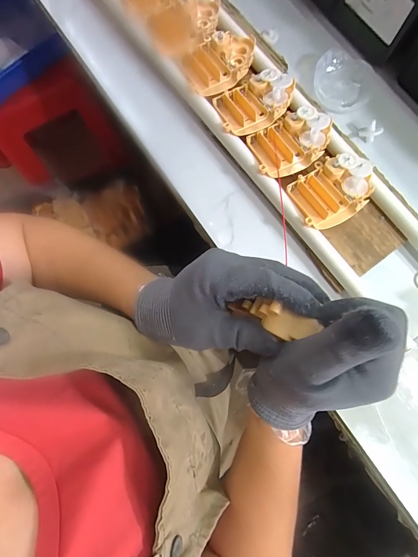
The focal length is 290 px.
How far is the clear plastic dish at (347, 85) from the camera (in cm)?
40.4
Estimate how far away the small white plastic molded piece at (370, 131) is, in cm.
38.4
